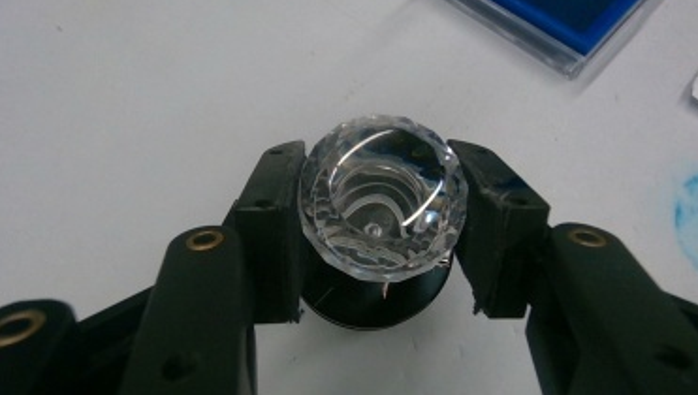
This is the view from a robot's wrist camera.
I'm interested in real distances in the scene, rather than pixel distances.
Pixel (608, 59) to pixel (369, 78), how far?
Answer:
0.111 m
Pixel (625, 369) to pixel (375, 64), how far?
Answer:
0.172 m
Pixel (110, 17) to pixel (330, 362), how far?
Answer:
0.214 m
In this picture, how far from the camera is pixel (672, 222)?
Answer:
0.159 m
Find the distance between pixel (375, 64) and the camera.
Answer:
0.197 m
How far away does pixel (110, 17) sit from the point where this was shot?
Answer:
0.223 m
